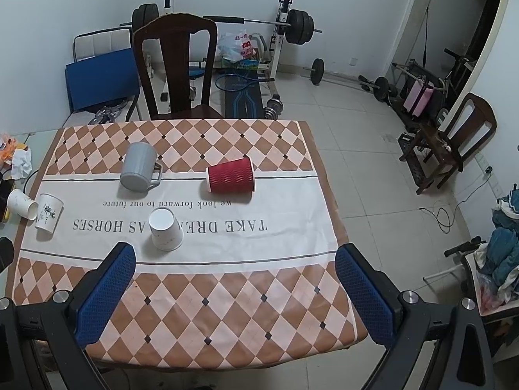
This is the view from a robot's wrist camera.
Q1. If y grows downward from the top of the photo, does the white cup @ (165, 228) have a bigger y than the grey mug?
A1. yes

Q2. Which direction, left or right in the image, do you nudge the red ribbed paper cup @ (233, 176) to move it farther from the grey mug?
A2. right

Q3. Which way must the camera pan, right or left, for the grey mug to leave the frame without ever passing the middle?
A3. right

